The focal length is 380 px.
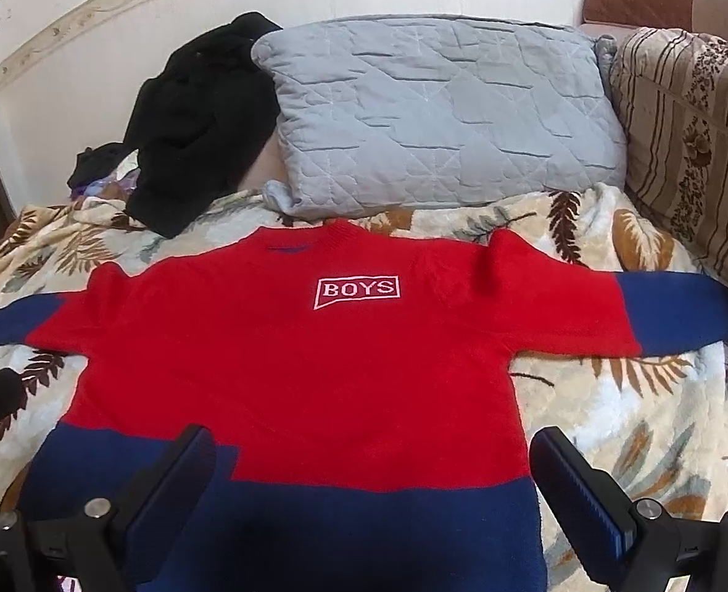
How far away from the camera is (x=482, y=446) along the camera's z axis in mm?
236

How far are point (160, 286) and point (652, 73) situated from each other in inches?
29.08

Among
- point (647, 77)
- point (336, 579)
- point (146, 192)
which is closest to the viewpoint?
point (336, 579)

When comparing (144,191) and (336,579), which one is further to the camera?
(144,191)

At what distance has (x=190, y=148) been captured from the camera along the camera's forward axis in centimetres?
55.8

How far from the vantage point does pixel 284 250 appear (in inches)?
17.73

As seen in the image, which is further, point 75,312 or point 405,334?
point 75,312

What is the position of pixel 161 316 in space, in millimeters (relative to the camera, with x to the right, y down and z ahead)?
(-217, 20, 368)

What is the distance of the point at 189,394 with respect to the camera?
0.29 meters

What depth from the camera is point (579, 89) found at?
18.98 inches

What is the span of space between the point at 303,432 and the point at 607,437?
0.23 meters

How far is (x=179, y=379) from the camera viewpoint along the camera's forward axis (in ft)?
0.99

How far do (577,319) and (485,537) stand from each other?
223 mm

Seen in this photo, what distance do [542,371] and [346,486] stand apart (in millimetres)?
186

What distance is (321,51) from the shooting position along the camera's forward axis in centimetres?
48.8

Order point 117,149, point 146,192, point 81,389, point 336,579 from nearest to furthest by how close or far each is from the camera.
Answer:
1. point 336,579
2. point 81,389
3. point 146,192
4. point 117,149

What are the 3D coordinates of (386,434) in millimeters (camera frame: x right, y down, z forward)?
(16, 96, 253)

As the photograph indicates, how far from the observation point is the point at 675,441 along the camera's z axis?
207mm

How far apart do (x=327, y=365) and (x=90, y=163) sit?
94.1 cm

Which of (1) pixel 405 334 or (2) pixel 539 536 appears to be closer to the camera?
(2) pixel 539 536

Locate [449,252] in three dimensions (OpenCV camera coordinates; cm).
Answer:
(9.3, -4.8, 40.8)

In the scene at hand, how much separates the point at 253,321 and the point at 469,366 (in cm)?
20.6

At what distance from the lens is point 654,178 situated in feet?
1.47
